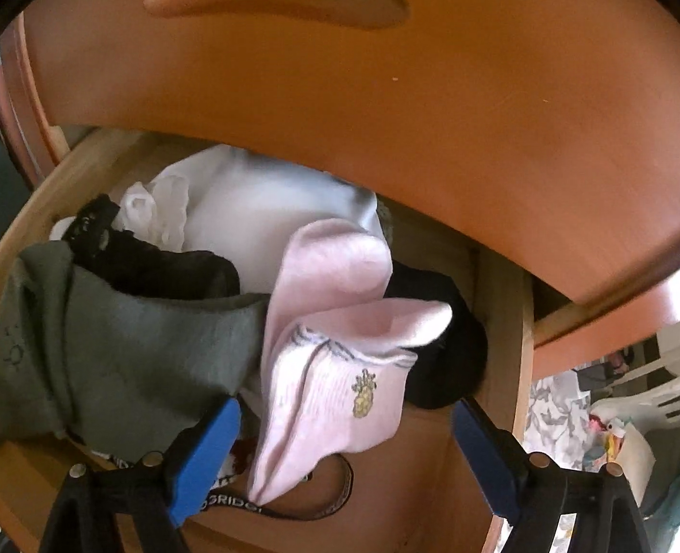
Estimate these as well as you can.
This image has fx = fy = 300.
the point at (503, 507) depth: 5.3 cm
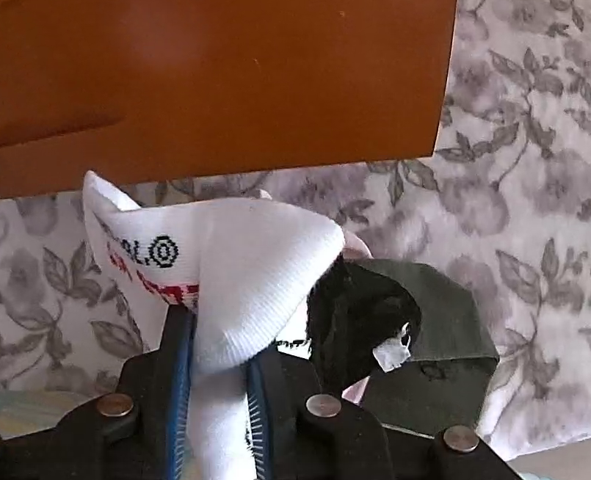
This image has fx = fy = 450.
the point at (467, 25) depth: 40.0 cm
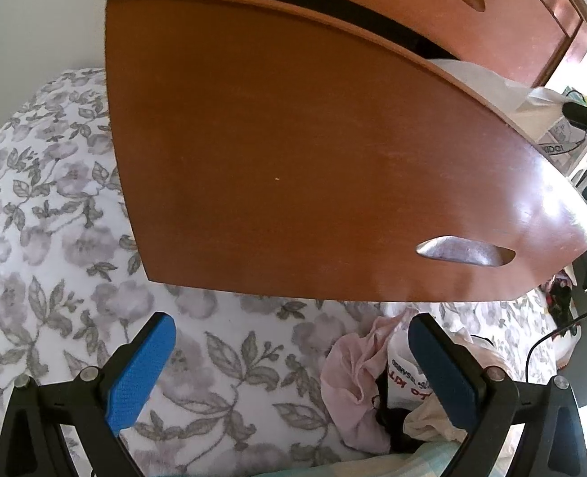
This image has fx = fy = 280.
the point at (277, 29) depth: 5.0 cm
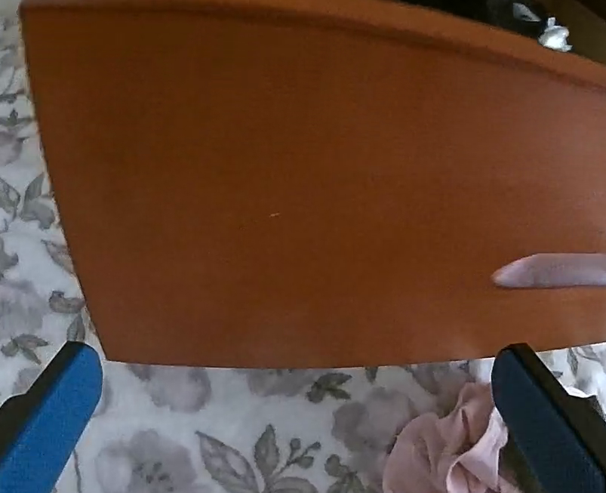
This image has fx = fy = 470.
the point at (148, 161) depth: 9.8 cm
